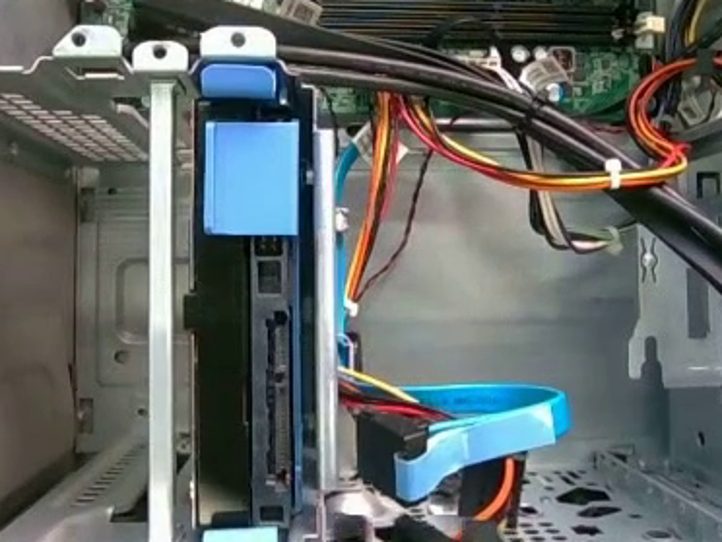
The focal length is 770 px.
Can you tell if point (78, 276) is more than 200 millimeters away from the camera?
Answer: Yes
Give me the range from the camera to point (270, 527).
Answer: 17.2 centimeters
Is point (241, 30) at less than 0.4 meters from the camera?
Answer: Yes
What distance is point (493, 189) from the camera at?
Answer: 33.8 centimeters
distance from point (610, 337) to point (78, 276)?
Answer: 23.1 centimeters
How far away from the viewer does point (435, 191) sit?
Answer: 33.7 centimeters
